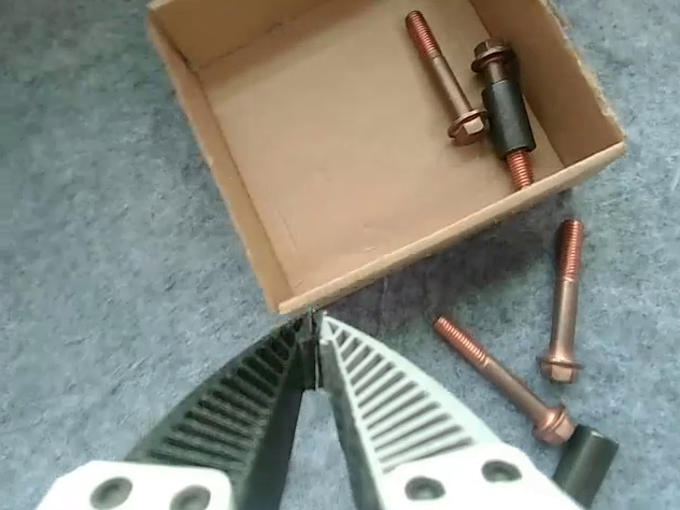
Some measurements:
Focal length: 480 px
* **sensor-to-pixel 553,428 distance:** 21.4 cm
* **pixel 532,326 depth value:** 23.6 cm
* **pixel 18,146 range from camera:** 27.8 cm
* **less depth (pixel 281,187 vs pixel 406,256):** pixel 406,256
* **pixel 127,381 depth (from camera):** 25.2 cm
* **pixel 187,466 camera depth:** 7.8 cm
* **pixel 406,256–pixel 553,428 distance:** 10.3 cm
